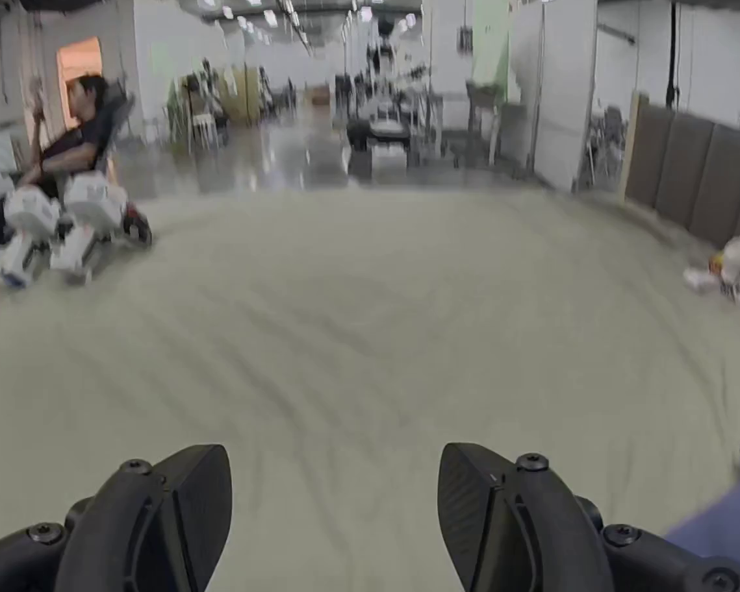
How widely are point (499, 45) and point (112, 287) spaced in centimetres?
410.1

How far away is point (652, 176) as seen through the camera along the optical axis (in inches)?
37.26

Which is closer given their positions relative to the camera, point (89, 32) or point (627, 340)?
point (627, 340)

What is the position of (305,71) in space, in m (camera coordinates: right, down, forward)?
(-1.129, -4.165, 5.927)

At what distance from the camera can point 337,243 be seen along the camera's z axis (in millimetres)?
676

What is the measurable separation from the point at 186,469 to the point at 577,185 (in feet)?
10.272

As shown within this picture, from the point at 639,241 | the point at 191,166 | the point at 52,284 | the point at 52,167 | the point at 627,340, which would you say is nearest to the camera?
the point at 627,340

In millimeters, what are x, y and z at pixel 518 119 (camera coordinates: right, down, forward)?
(1641, -1876, 3497)

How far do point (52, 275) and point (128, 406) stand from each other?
0.474 metres

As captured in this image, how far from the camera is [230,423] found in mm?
316

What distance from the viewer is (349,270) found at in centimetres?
58.7

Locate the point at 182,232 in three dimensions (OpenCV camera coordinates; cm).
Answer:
(-40.5, -13.8, 72.0)

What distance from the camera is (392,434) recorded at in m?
0.321

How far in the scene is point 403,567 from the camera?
0.215m

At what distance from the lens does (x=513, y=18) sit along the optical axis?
3129 millimetres

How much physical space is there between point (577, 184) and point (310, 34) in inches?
231.49

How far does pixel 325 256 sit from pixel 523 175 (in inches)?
133.67

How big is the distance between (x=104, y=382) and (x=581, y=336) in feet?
1.966

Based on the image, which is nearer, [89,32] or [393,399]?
[393,399]

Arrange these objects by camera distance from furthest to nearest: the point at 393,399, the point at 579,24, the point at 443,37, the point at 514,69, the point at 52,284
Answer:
the point at 443,37 → the point at 514,69 → the point at 579,24 → the point at 52,284 → the point at 393,399

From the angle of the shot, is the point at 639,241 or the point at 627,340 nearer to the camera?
the point at 627,340

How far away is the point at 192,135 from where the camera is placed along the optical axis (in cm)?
467.3

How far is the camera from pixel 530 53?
2.940 m
